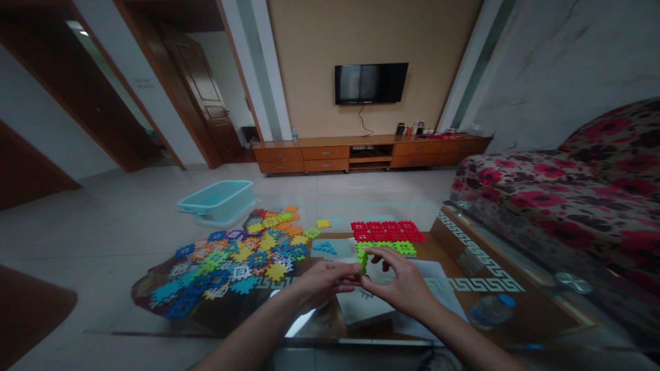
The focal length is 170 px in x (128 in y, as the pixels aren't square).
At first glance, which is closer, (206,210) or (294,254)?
(294,254)

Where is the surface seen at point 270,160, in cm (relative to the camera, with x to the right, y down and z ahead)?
(-70.0, -38.7, 193.9)

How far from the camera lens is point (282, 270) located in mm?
441

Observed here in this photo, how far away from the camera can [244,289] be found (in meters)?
0.40

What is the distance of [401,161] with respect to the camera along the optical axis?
194.8cm

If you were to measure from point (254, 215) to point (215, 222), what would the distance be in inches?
6.95

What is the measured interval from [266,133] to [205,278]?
207.9 centimetres

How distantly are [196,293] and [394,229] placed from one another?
59.9cm

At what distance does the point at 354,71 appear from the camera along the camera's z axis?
11.194ft

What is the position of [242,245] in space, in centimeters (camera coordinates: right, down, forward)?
(-28.1, 25.3, 52.5)

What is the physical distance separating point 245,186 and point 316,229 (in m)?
0.39

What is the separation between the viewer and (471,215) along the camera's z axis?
1.14 metres

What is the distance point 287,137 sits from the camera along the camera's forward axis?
6.801 ft

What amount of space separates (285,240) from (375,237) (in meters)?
0.30

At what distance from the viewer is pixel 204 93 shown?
6.968ft

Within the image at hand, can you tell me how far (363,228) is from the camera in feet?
1.92

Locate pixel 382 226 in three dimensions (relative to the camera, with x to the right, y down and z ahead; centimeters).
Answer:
(18.4, 19.1, 59.4)

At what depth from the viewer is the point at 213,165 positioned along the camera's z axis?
2570 mm

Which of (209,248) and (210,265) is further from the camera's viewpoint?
(209,248)

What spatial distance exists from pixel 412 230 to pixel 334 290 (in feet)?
1.21

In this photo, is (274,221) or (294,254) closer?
(294,254)
